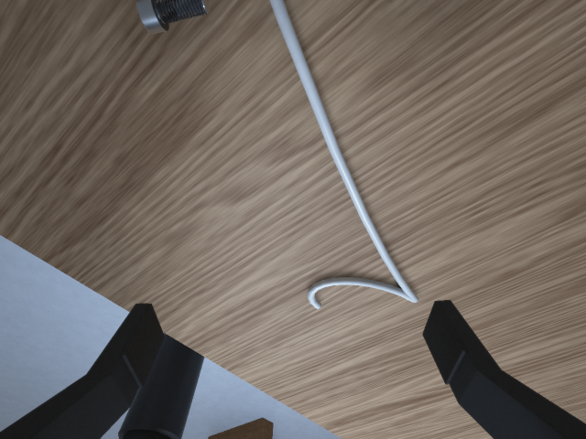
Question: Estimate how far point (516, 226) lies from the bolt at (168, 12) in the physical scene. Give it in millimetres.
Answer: approximately 273 millimeters

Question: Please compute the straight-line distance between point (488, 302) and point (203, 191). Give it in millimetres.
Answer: approximately 281 millimeters

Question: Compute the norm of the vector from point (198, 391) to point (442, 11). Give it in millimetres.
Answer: approximately 2125 millimeters

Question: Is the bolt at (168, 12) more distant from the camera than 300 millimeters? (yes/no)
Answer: no

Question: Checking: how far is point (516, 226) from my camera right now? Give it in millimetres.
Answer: approximately 219 millimeters

